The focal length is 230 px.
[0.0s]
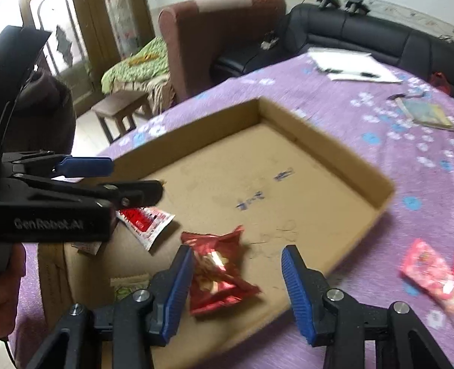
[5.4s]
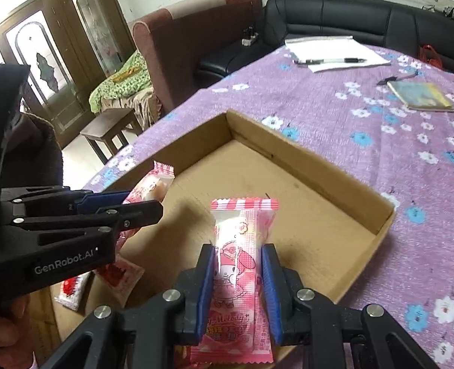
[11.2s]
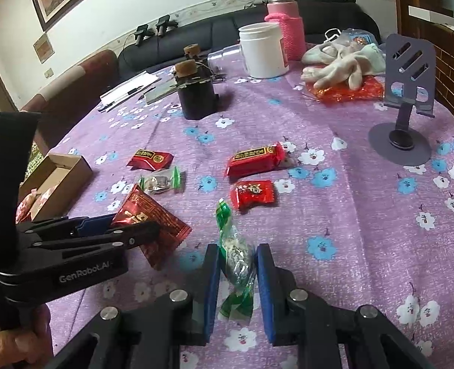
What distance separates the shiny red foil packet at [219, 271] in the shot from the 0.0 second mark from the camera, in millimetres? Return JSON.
{"result_mm": 144}
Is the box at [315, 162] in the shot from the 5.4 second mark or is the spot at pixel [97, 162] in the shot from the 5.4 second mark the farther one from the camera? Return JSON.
{"result": "spot at pixel [97, 162] in the shot from the 5.4 second mark"}
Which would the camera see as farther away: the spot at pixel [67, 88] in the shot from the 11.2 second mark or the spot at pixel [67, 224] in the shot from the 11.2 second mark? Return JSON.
{"result": "spot at pixel [67, 88] in the shot from the 11.2 second mark"}
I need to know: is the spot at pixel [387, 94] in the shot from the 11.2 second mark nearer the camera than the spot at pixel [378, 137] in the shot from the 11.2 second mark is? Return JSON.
{"result": true}
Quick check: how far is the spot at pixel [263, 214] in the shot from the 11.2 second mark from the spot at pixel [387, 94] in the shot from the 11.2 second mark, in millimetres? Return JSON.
{"result_mm": 178}
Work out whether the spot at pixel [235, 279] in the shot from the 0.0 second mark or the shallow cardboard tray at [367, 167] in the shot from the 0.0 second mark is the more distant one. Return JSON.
{"result": "shallow cardboard tray at [367, 167] in the shot from the 0.0 second mark"}
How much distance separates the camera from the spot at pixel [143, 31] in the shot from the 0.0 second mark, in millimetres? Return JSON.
{"result_mm": 2550}
